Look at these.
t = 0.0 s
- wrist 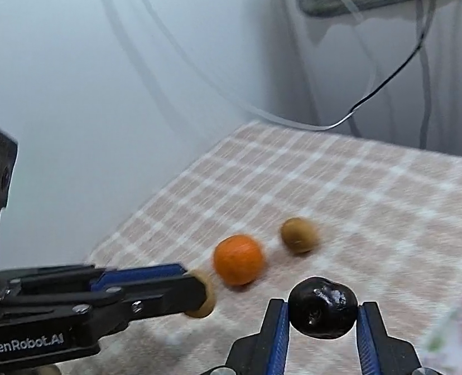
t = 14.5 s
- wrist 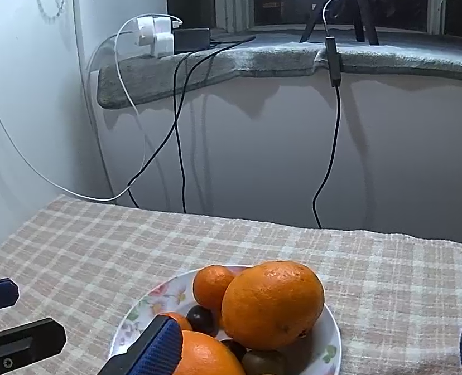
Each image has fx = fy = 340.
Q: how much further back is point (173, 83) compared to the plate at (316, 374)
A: 350 millimeters.
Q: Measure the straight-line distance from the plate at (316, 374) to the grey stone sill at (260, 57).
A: 415 millimeters.
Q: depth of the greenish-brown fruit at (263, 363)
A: 214 millimeters.
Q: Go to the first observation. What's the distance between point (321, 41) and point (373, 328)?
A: 496 millimeters.
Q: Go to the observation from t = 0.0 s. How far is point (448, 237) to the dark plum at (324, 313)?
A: 157 millimeters.
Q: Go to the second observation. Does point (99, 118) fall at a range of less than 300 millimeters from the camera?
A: No.
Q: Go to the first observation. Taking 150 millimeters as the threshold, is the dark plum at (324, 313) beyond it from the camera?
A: No.
